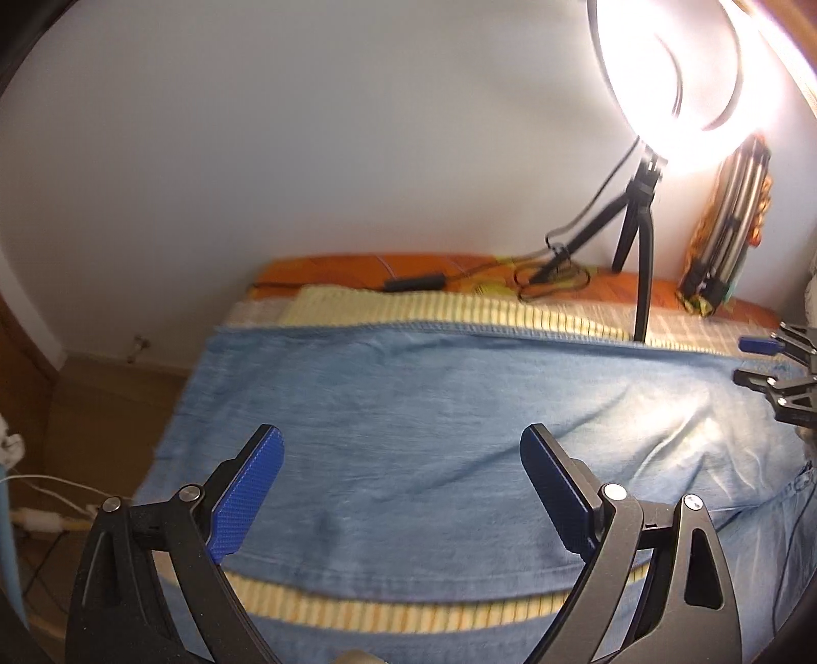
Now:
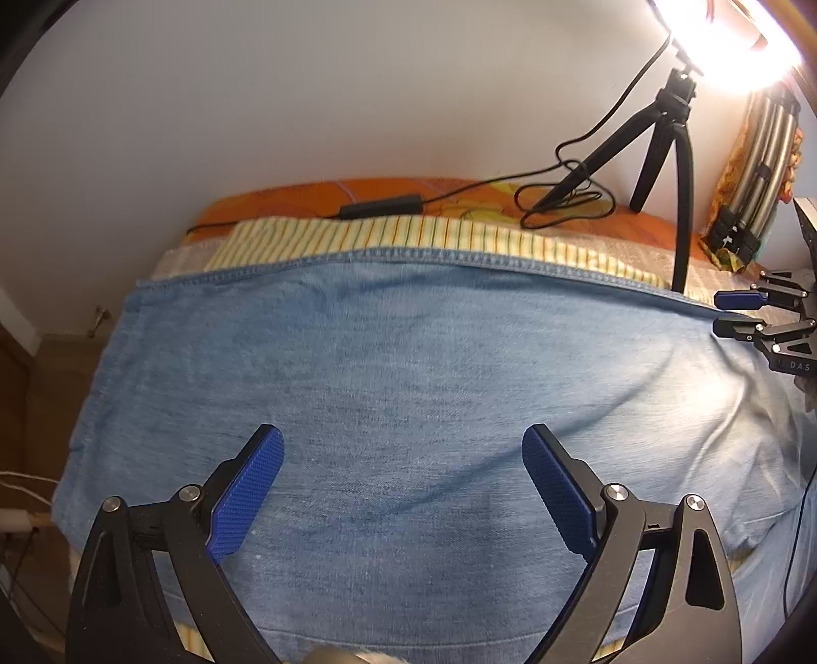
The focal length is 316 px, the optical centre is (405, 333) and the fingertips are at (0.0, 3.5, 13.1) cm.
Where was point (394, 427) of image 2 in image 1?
[432, 438]
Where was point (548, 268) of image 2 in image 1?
[534, 334]
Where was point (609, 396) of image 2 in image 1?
[571, 419]
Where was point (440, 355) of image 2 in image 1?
[460, 394]
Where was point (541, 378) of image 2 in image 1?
[524, 408]
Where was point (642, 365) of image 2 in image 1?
[599, 399]
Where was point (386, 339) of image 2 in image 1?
[425, 383]
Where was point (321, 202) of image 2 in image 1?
[366, 273]
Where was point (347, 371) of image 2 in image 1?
[401, 403]
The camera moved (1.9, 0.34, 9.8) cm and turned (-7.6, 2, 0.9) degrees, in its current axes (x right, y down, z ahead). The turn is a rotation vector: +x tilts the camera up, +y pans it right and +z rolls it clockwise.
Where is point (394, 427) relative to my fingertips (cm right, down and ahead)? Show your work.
In image 1: (432, 438)
Lens distortion: too large to triangulate
Depth ≈ 14.5 cm
Right of the camera = (x − centre x) × depth / focal length = (394 − 405) × 14.5 / 316 = -0.5 cm
Down from the camera = (y − centre y) × depth / focal length = (427 − 333) × 14.5 / 316 = 4.3 cm
Offset = (right, down, depth) − fingertips = (-0.5, 4.3, 14.5) − (0.0, 3.5, 13.1) = (-0.5, 0.8, 1.4) cm
Would closing now pinch that exact spot? maybe
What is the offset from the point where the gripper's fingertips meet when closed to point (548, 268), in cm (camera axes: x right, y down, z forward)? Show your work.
In image 1: (534, 334)
Lens distortion: too large to triangulate
Depth ≈ 20.4 cm
Right of the camera ≈ 10.2 cm
Down from the camera ≈ -4.6 cm
Offset = (right, down, depth) − fingertips = (10.2, -4.6, 20.4) − (0.0, 3.5, 13.1) = (10.2, -8.1, 7.3) cm
Would closing now pinch that exact spot? no
